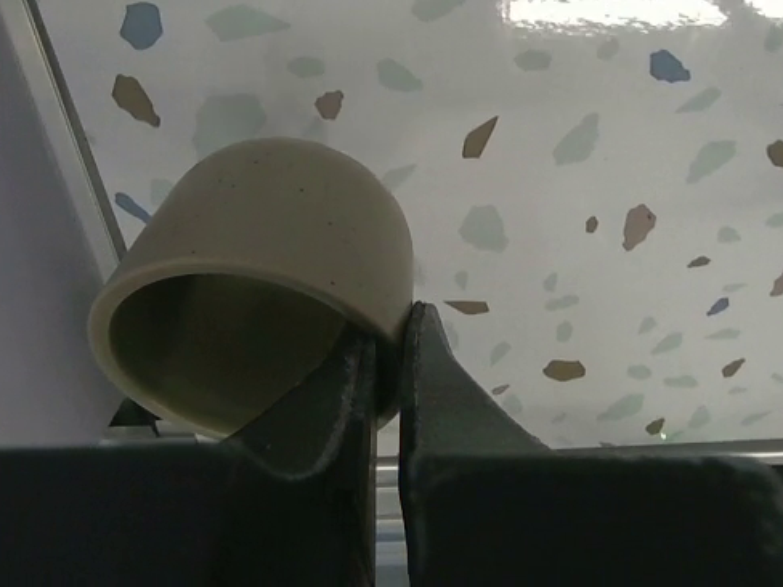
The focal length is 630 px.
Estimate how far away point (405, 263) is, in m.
0.14
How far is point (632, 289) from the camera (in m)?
0.26
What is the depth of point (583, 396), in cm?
29.1
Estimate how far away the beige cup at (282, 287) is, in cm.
12.4
